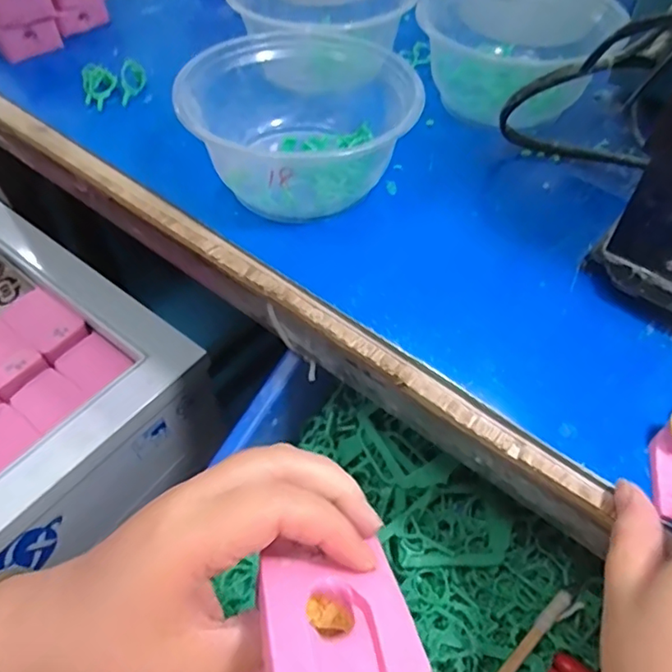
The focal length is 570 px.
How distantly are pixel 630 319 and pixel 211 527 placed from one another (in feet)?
0.75

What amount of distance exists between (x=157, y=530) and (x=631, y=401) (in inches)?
8.35

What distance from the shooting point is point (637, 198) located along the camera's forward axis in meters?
0.27

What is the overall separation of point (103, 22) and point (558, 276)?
17.29 inches

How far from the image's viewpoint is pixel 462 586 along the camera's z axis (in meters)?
0.34

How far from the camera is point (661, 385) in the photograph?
10.46 inches

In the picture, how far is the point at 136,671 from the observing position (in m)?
0.18

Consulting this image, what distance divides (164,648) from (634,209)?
27.4 centimetres

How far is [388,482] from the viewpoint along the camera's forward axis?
0.36 metres

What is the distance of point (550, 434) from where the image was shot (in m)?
0.25

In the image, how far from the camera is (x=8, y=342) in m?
0.48

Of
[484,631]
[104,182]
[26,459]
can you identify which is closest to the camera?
[484,631]

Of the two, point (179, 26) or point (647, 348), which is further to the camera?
point (179, 26)

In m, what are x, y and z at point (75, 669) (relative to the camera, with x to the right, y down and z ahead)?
(-0.082, 0.105, 0.179)

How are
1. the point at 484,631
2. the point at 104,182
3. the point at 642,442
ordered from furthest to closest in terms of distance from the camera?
the point at 104,182 > the point at 484,631 > the point at 642,442

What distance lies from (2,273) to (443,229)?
1.524 feet

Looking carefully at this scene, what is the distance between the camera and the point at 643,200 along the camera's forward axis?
0.884ft

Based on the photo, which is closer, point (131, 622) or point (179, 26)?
point (131, 622)

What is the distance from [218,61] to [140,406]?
25.2 centimetres

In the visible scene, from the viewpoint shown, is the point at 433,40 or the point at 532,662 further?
the point at 433,40

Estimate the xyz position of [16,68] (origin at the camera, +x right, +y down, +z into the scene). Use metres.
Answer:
(-0.257, -0.215, 0.455)

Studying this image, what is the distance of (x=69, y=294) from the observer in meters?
0.53

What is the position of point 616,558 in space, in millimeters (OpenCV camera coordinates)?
(101, 80, 203)
